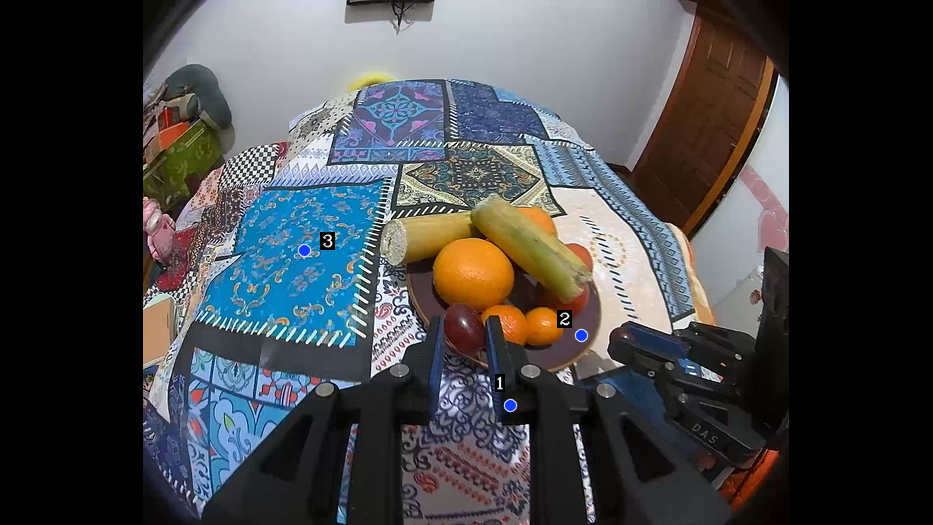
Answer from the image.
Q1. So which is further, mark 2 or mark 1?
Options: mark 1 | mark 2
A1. mark 2

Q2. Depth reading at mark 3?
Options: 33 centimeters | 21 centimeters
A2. 21 centimeters

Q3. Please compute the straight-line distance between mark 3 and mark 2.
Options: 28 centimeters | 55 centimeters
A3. 28 centimeters

